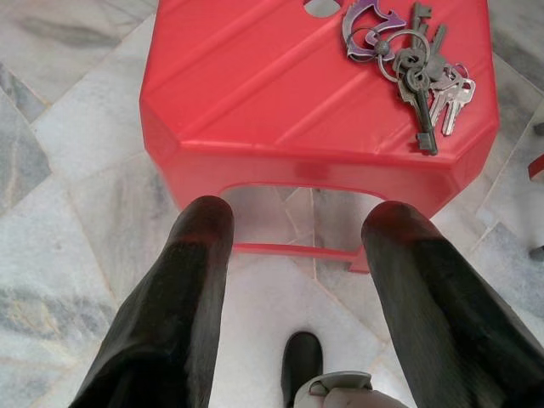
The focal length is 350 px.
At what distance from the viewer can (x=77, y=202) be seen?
2.221 feet

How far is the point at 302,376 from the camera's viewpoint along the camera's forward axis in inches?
22.26

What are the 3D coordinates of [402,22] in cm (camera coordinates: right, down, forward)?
(8.6, -12.6, 23.3)

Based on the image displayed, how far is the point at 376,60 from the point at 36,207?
71.0cm

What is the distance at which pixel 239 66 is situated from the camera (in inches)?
9.57

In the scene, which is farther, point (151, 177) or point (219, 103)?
point (151, 177)

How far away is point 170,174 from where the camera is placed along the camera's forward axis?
0.257 metres

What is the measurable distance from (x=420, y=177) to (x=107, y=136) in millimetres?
675

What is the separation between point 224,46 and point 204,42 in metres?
0.016

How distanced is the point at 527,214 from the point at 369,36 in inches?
24.61

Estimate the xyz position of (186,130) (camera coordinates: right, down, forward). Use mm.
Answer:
(-61, -51, 232)

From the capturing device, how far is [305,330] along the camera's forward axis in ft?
2.025

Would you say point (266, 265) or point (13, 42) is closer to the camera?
point (266, 265)

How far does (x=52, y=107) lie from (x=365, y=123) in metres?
0.764

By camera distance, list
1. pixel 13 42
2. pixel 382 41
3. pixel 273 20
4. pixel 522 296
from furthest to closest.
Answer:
pixel 13 42 → pixel 522 296 → pixel 273 20 → pixel 382 41

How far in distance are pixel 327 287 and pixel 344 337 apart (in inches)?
3.56

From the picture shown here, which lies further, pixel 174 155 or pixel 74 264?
pixel 74 264

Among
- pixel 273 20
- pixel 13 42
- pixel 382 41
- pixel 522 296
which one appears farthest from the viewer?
pixel 13 42

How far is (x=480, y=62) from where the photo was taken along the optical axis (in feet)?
0.794

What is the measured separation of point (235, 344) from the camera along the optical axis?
24.07 inches

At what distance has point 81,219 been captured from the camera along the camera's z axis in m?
0.668

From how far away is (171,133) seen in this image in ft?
0.764

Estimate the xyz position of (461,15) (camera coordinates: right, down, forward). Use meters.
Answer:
(0.137, -0.142, 0.253)
